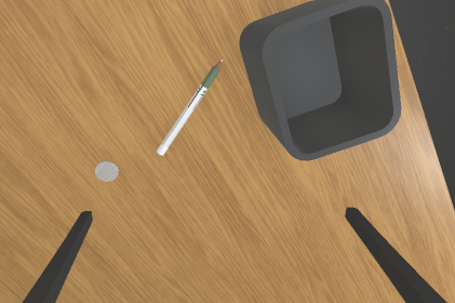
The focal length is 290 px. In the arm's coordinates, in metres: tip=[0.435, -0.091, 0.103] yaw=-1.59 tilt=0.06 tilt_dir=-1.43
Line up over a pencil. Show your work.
Pencil: at (189, 108)
Where the gripper would land: (192, 97)
Error right in the image ≈ -0.003 m
Error up in the image ≈ -0.010 m
Image right, in the arm's axes = (cos(yaw), sin(yaw)) = (cos(-1.59), sin(-1.59)) = (-0.019, -1.000)
Image up, in the arm's axes = (-sin(yaw), cos(yaw)) = (1.000, -0.019)
Move = error right × image right + error up × image up = -0.003 × (-0.019, -1.000) + (-0.010) × (1.000, -0.019) = (-0.010, 0.003) m
New position = tip + move = (0.435, -0.091) + (-0.010, 0.003) = (0.425, -0.088) m
Distance to move = √((-0.010)² + 0.003²) = 0.010 m
Lined up before moving (within 0.02 m)? 0.010 < 0.02, so yes
